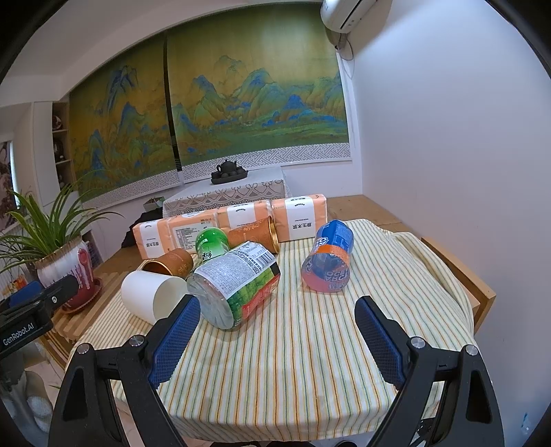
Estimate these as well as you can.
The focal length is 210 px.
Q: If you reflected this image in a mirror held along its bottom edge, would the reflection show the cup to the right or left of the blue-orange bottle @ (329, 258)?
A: Left.
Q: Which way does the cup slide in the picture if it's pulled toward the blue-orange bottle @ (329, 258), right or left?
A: Right.
